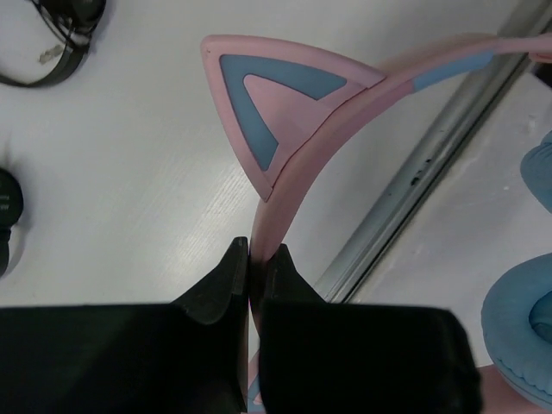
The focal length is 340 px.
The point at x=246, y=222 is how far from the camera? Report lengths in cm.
38.5
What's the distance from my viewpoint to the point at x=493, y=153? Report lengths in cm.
36.3
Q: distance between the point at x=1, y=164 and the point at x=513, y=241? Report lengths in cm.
58.7
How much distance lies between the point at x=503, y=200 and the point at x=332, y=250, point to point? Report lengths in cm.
19.6
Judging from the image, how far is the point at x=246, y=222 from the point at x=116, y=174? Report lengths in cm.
15.5
